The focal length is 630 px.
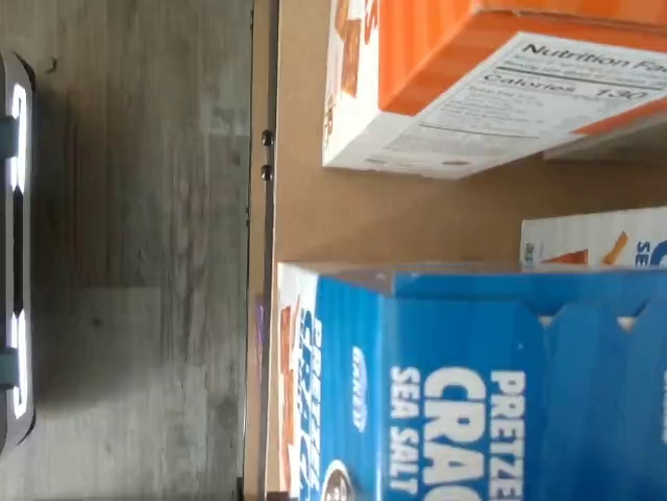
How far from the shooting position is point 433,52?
0.456 feet

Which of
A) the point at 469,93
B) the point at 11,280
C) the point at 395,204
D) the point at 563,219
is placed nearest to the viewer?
the point at 469,93

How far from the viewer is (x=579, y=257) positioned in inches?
11.01

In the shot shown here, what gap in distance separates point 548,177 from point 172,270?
30.45 inches

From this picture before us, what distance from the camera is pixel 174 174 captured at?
100.6 centimetres

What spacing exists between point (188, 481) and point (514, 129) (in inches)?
37.53

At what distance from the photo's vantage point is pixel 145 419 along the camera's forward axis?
1002 millimetres

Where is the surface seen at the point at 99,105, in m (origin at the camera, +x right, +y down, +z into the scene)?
(-0.378, -0.243, 0.986)

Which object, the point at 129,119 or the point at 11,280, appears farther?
the point at 129,119

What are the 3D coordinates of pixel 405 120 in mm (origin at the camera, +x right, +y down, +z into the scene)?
(20, -45, 199)

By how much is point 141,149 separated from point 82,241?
0.555ft

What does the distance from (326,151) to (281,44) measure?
2.43 inches

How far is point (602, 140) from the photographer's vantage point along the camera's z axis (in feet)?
0.93

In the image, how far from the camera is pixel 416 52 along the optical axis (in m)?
0.15

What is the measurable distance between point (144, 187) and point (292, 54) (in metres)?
0.74

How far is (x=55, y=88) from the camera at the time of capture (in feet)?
3.20

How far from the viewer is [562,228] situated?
0.976 ft

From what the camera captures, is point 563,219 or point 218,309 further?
point 218,309

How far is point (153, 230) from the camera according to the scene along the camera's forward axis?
100.1cm

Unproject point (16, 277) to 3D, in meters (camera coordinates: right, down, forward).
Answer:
(-0.355, 0.016, 0.690)

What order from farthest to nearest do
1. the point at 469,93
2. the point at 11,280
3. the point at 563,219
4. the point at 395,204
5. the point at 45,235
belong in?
the point at 45,235 → the point at 11,280 → the point at 395,204 → the point at 563,219 → the point at 469,93

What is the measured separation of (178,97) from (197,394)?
0.47 metres
